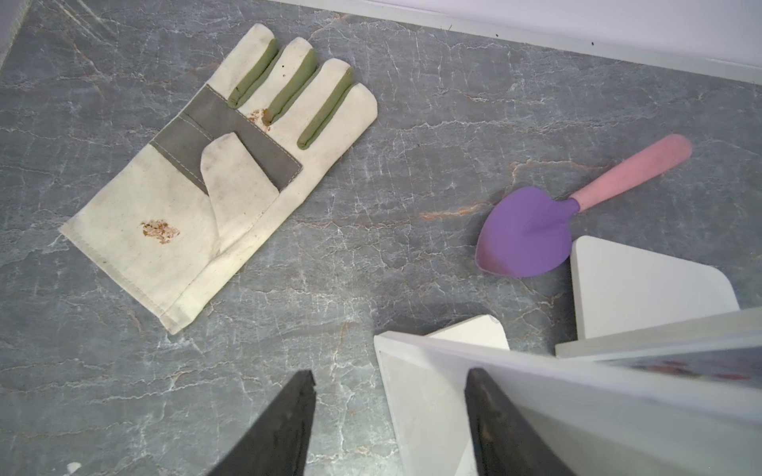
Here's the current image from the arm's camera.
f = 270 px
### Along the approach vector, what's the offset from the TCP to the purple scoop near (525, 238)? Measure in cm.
14.6 cm

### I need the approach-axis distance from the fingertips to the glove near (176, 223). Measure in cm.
14.3 cm

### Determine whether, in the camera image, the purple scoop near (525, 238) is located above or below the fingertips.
above

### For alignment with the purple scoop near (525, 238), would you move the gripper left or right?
right

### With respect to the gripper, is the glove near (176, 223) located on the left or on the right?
left

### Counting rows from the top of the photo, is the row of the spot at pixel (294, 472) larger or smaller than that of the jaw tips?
larger

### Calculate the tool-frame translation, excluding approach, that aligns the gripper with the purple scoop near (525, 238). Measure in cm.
right 12.4 cm, down 2.2 cm

